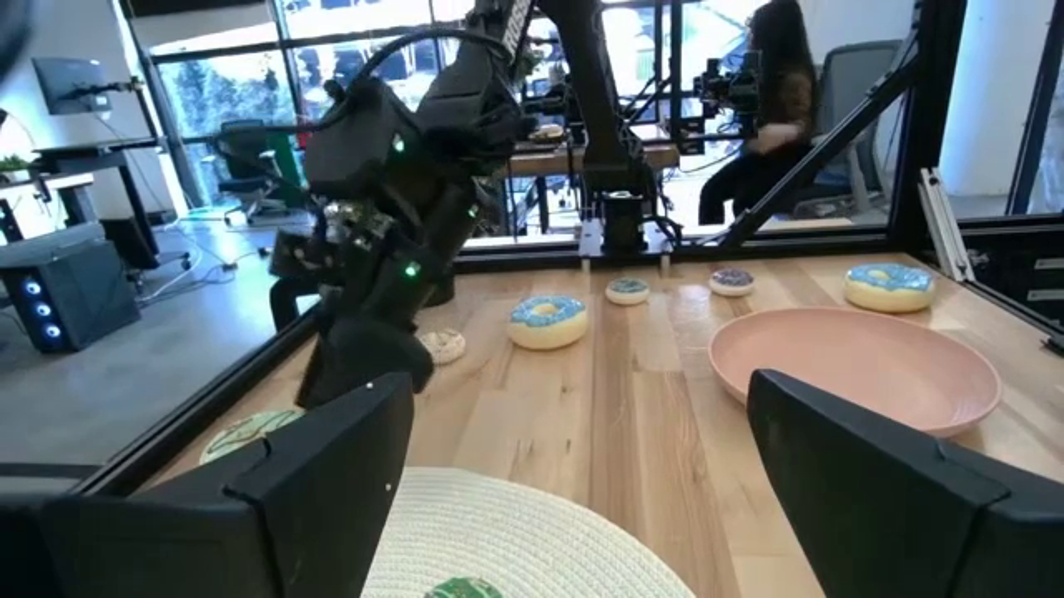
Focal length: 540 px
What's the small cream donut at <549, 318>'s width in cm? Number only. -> 7.8
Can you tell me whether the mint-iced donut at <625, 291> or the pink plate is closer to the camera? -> pink plate
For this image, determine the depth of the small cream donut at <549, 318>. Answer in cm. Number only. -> 53.2
